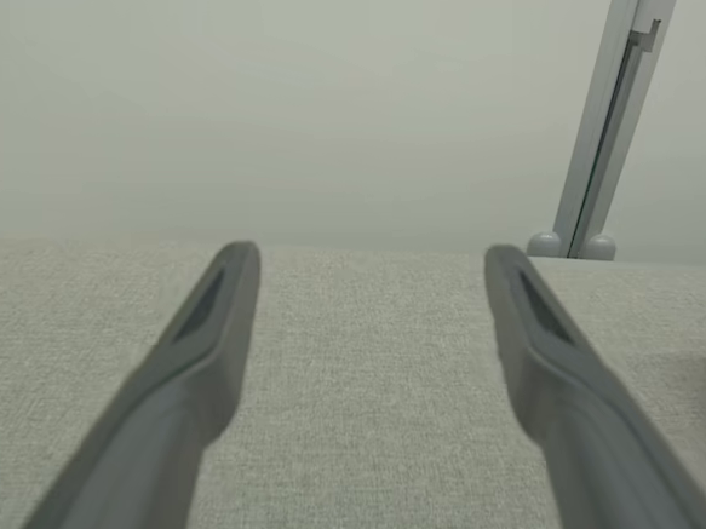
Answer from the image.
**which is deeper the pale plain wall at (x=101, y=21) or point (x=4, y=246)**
The pale plain wall at (x=101, y=21) sits farther back.

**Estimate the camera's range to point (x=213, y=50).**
61.4 cm.

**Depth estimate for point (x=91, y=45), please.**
Looks like 61.5 cm.

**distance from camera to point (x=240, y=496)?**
23.9 cm, roughly.

